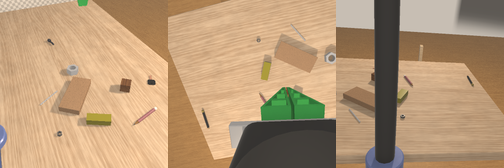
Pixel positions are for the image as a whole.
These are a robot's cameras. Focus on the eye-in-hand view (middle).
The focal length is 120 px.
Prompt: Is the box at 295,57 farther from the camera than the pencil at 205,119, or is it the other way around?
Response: The pencil is more distant.

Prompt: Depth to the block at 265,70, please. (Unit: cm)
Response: Maybe 45.9 cm.

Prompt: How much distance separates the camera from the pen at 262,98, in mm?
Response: Around 507 mm.

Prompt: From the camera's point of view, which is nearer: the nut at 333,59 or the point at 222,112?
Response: I'd say the nut at 333,59.

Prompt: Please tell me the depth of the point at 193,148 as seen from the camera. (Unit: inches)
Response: Estimated at 75.9 in.

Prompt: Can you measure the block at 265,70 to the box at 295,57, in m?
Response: Approximately 0.122 m.

